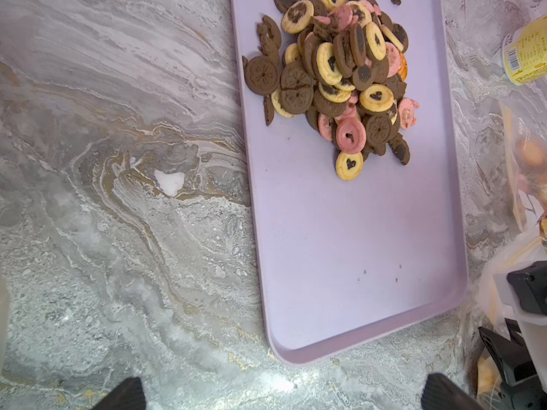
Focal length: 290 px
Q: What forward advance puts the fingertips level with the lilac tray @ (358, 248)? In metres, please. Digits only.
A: 0.191
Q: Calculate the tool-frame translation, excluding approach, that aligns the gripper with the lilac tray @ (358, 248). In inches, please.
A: right by 2.9, down by 2.6
